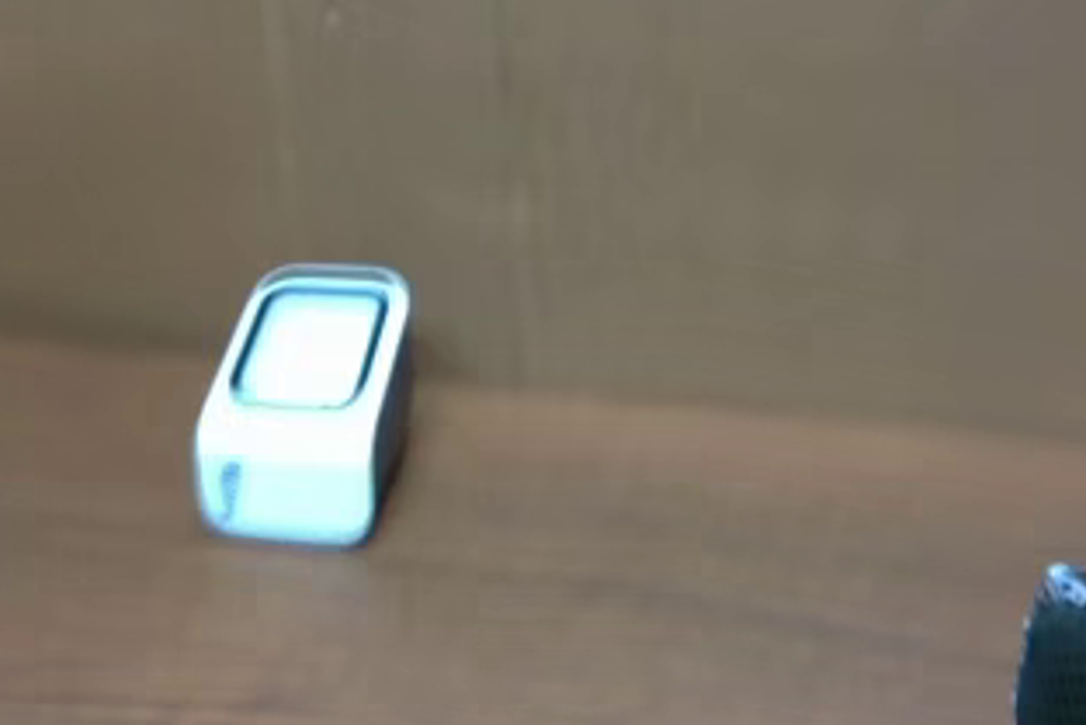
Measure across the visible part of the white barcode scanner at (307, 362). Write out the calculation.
True size ≈ 14.8 cm
Opposite edges: (288, 542), (318, 266)
Size in the image = √((318 − 288)² + (542 − 266)²) = 278 px
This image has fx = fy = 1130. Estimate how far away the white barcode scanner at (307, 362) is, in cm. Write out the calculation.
Depth = focal length × true size ÷ size in the image = 1130 × 14.8 ÷ 278 = 60.2 cm
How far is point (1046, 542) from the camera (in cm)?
52.1
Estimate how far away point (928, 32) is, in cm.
54.4
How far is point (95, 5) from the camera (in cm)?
68.3
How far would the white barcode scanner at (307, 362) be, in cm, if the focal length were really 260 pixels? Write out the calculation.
Depth = focal length × true size ÷ size in the image = 260 × 14.8 ÷ 278 = 13.8 cm
